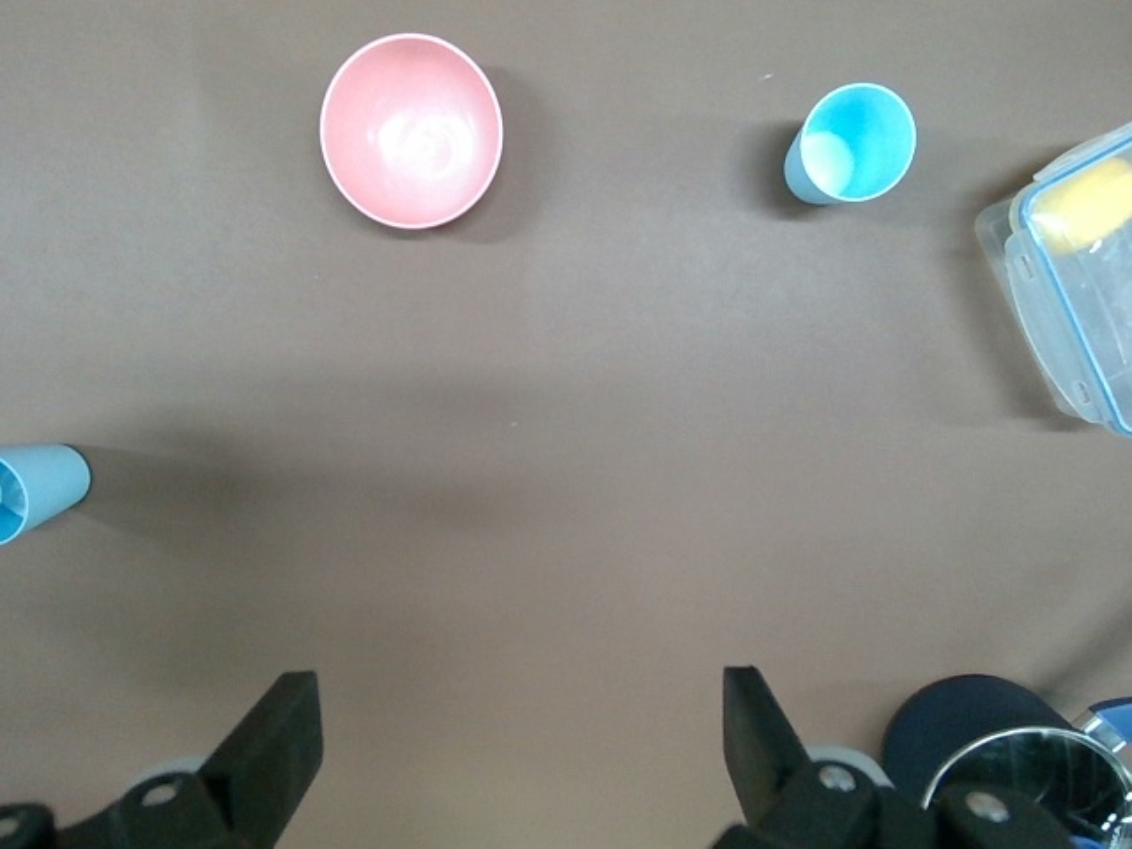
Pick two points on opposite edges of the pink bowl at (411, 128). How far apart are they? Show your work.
Actual size ≈ 13.2 cm
Edges: (321, 130), (501, 130)
Size in the image = 501 - 321 = 180 px
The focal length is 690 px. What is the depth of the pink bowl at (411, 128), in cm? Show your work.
Distance from the camera = focal length × actual size / size in the image = 690 × 13.2 / 180 = 50.6 cm
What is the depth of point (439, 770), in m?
0.639
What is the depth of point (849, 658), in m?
0.602
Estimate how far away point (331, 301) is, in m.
0.562
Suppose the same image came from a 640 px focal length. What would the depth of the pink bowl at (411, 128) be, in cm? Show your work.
Distance from the camera = focal length × actual size / size in the image = 640 × 13.2 / 180 = 46.9 cm
